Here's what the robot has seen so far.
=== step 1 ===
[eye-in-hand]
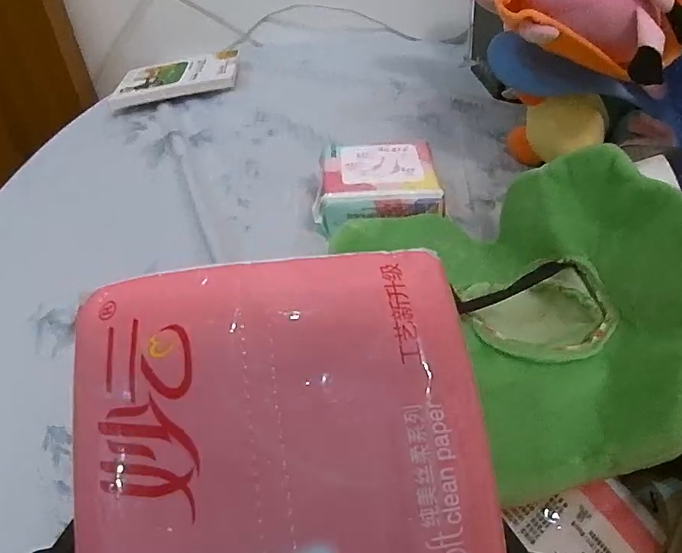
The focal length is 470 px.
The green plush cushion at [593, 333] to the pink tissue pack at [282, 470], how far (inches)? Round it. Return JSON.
{"result_in": 7}
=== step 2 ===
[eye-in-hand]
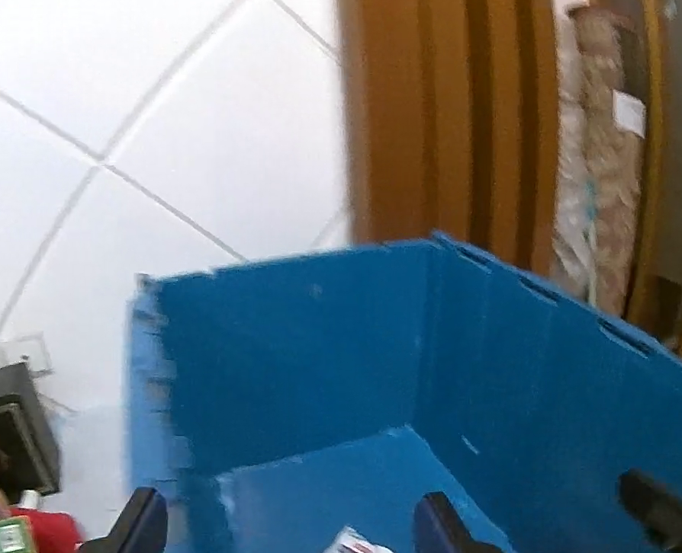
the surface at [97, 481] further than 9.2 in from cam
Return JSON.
{"result": true}
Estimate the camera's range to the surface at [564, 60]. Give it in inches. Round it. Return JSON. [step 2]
{"result_in": 38}
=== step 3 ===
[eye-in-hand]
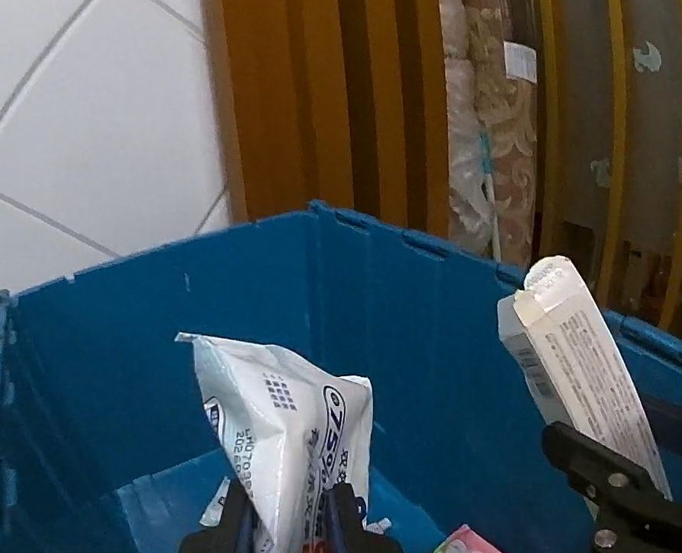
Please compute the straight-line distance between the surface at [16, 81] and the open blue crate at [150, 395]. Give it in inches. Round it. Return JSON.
{"result_in": 21}
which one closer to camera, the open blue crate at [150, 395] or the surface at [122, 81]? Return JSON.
{"result": "open blue crate at [150, 395]"}
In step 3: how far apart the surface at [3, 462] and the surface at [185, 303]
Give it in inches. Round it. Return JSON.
{"result_in": 14}
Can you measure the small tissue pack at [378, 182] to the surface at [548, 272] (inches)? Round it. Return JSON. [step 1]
{"result_in": 5}
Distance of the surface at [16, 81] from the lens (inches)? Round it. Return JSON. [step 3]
{"result_in": 22}
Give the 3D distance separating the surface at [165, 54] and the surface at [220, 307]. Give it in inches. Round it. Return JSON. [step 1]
{"result_in": 29}
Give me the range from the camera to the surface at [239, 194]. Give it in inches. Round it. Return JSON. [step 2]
{"result_in": 32}
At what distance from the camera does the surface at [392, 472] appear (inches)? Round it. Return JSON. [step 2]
{"result_in": 24}
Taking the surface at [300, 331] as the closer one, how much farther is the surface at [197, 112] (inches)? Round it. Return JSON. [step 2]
{"result_in": 6}
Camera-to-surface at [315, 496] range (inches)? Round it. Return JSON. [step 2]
{"result_in": 22}
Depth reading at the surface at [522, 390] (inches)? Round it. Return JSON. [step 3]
{"result_in": 14}
